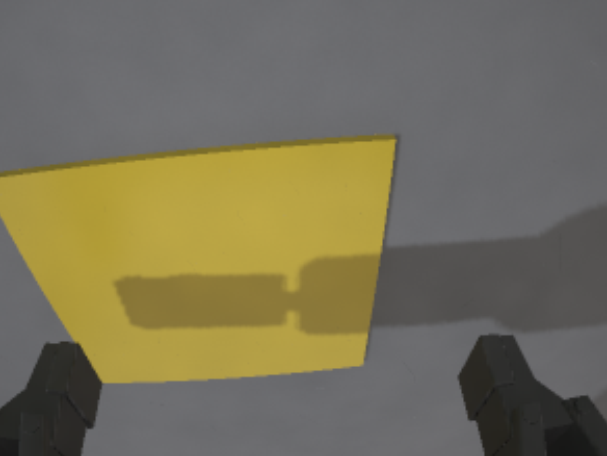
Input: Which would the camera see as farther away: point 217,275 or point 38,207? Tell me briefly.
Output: Point 217,275 is the more distant one.
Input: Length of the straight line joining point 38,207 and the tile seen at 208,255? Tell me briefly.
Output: Close to 4.6 cm.
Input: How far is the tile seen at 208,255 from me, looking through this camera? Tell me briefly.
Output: I'd estimate 12.6 cm.
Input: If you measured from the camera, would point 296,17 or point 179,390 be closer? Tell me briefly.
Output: Point 296,17 sits closer.
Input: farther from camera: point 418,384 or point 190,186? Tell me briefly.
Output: Point 418,384, it's more distant.
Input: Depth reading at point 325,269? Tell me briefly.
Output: Close to 13.5 cm.
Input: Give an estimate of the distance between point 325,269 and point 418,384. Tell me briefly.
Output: About 9.6 cm, straight-line.
